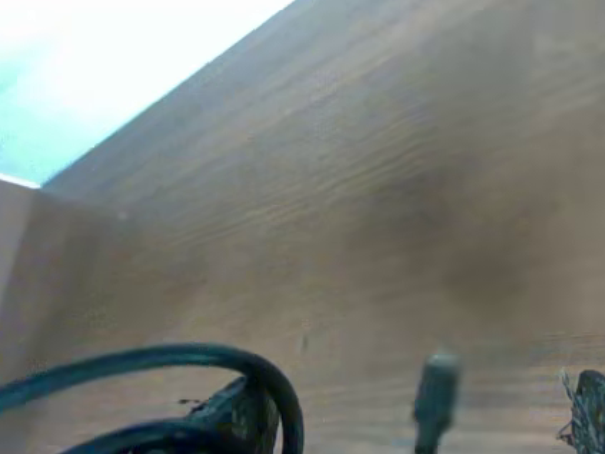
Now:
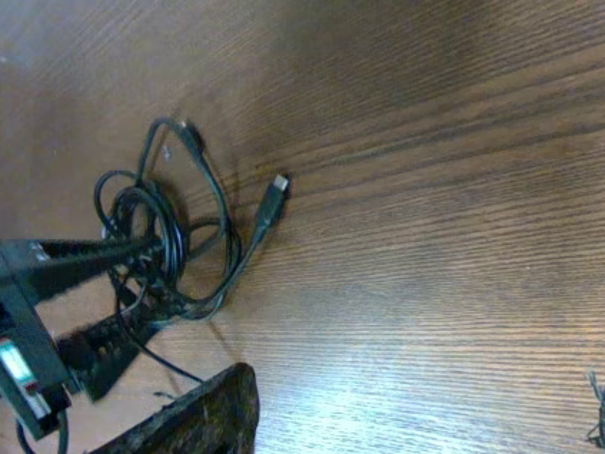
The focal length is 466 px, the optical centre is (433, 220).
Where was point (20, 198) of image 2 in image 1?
[82, 347]
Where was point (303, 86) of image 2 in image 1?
[498, 313]
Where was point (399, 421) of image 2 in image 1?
out of view
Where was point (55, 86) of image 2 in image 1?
[172, 248]
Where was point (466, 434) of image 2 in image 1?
out of view
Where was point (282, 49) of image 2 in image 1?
[474, 272]
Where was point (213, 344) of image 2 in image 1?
out of view
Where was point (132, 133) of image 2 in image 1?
[256, 313]
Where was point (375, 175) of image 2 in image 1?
hidden
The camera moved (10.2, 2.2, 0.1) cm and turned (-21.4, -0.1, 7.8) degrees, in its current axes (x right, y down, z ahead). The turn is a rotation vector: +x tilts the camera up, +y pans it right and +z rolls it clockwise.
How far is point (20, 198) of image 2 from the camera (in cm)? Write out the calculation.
In image 1: (82, 347)
Lens distortion: small
With the camera's turn undone = (82, 347) rotated by (21.4, 0.1, -7.8) degrees = (108, 214)
Parallax in x = 108 - 20 = 88 px
Pixels from centre = 108 - 433 = -325 px
Depth = (focal length × move right - pixels from centre × move ahead) / parallax = (466 × 10.2 - (-325) × 0.1) / 88 = (4753.2 - (-32.5)) / 88 = 4785.7 / 88 = 54.4 cm
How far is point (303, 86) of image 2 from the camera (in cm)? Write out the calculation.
In image 1: (498, 313)
Lens distortion: small
With the camera's turn undone = (498, 313) rotated by (21.4, 0.1, -7.8) degrees = (499, 128)
Parallax in x = 499 - 303 = 196 px
Pixels from centre = 499 - 433 = 66 px
Depth = (focal length × move right - pixels from centre × move ahead) / parallax = (466 × 10.2 - 66 × 0.1) / 196 = (4753.2 - 6.6) / 196 = 4746.6 / 196 = 24.2 cm
